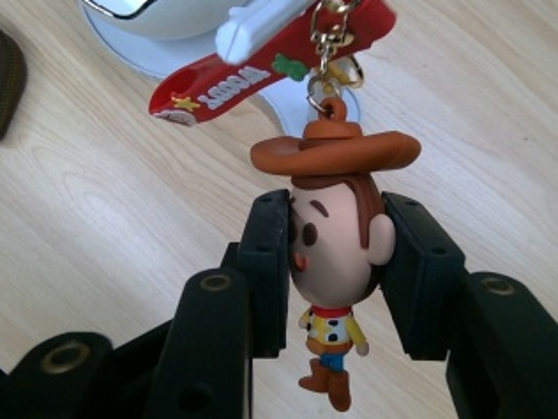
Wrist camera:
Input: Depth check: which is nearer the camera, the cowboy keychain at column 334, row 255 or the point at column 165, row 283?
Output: The cowboy keychain at column 334, row 255
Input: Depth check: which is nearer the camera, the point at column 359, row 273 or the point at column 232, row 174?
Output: The point at column 359, row 273
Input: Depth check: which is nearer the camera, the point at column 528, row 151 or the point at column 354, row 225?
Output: The point at column 354, row 225
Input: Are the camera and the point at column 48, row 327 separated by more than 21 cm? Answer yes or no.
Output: Yes
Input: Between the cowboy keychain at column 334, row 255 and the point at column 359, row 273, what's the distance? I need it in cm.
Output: Approx. 0.7 cm
